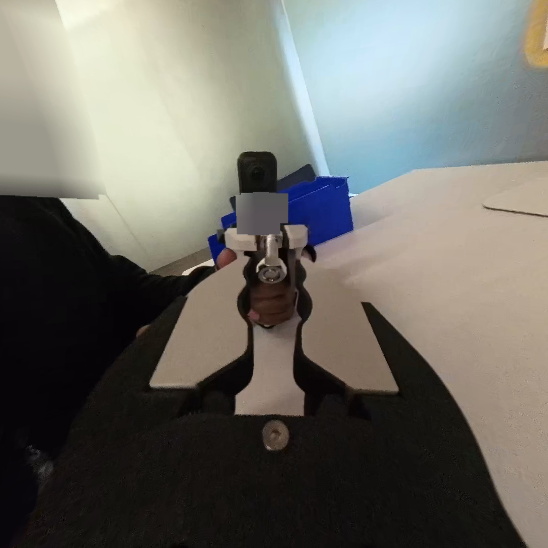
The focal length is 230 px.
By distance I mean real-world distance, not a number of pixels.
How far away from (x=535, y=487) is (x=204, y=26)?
5.264ft

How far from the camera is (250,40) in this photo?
3.599ft

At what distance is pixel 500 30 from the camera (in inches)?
15.46

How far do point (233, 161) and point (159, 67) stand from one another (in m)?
0.499

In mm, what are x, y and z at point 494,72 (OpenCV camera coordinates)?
(406, -372, 424)

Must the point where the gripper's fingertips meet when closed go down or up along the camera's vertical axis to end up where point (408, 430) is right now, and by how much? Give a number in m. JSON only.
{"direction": "down", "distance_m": 0.047}

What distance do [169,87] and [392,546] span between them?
1512 mm

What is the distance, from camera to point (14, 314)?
0.670 feet

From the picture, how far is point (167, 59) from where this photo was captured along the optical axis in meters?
1.064

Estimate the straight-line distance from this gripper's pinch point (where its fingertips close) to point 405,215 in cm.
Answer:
38.0

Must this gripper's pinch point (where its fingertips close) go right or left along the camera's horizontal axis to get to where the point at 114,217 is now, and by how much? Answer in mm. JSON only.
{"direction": "left", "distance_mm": 873}

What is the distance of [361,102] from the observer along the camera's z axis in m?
0.811

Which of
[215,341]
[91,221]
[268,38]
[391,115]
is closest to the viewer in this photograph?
[215,341]

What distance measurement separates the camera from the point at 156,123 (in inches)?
45.08

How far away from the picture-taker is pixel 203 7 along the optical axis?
1022mm

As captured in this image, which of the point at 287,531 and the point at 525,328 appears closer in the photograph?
the point at 287,531

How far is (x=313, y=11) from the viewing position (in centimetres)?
85.0

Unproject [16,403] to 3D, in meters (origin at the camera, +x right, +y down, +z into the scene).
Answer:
(-0.210, 0.105, 0.188)

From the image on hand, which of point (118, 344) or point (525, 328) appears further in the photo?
point (118, 344)

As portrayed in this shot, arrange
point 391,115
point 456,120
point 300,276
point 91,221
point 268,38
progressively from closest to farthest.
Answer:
point 300,276 → point 456,120 → point 391,115 → point 268,38 → point 91,221

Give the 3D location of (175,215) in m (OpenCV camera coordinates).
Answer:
(-0.564, -0.335, 1.320)

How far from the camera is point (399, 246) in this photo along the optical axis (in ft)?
1.106

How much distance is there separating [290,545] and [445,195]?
542 mm

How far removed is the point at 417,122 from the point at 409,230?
0.465 m

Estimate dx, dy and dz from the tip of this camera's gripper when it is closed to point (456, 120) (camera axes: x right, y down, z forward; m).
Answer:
(0.418, -0.341, 0.382)

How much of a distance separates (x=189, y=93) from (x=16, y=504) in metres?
1.442

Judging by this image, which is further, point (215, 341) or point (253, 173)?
point (253, 173)
